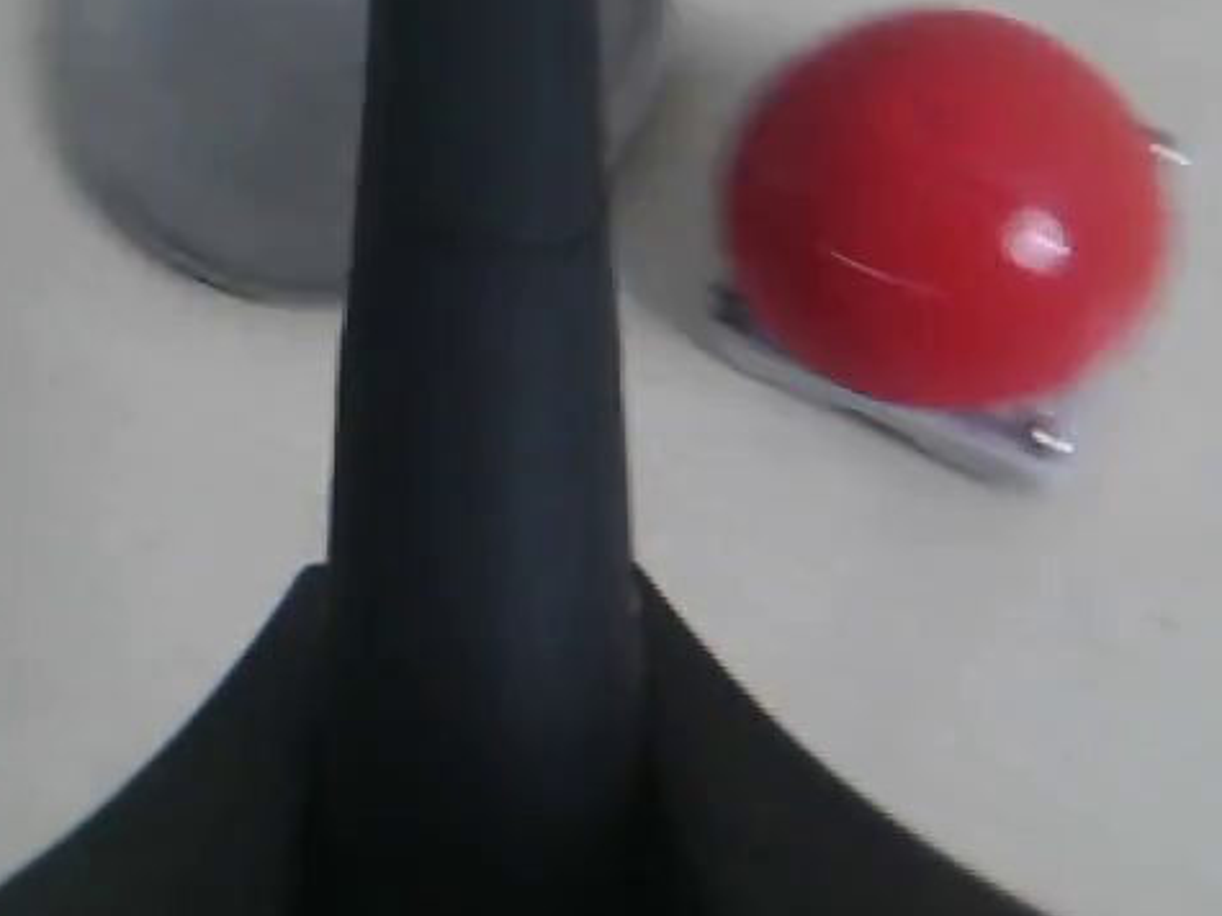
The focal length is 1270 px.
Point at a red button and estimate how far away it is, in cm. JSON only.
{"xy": [940, 199], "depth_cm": 25.3}
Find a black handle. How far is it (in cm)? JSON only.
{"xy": [477, 248], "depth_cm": 9.1}
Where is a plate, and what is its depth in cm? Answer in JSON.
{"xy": [214, 65], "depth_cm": 41.0}
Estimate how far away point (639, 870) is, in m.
0.071
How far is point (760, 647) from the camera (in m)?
0.306
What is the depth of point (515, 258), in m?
0.091
